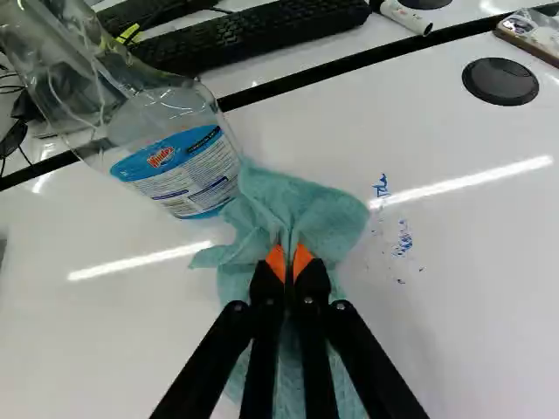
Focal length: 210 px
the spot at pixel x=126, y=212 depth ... 11.1 in
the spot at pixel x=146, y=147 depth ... 5.9 in
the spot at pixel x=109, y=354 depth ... 8.5 in
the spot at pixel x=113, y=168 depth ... 6.2 in
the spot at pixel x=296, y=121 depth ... 11.5 in
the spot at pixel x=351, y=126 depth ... 10.8 in
